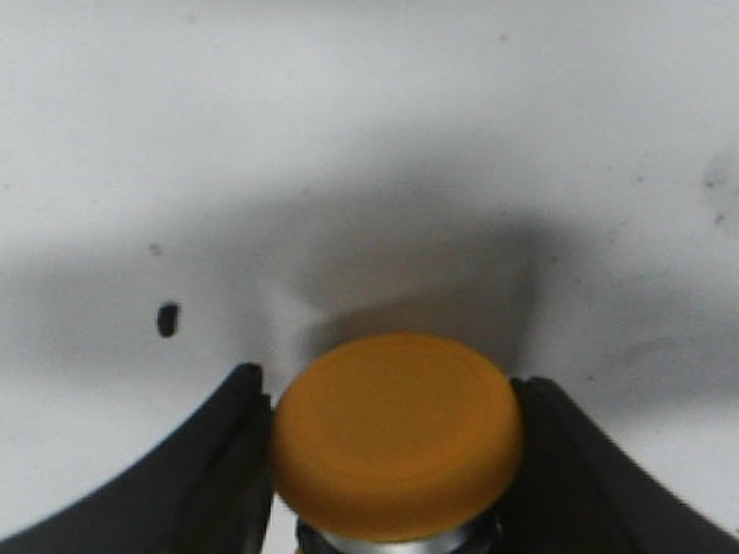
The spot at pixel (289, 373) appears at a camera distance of 12.8 cm.
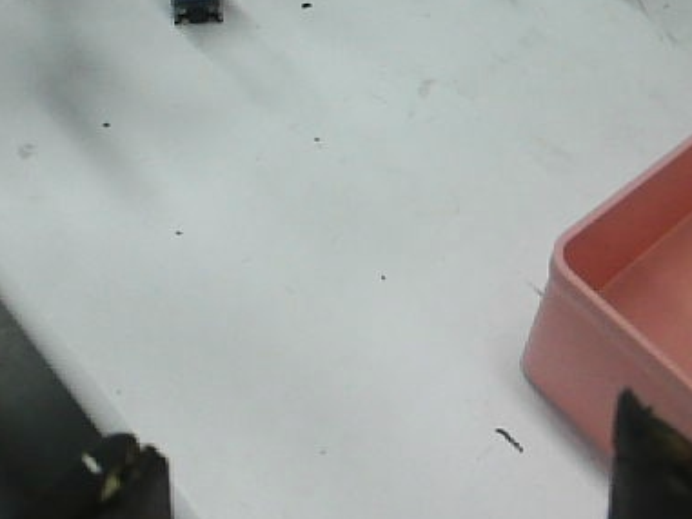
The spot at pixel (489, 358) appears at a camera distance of 43.5 cm.
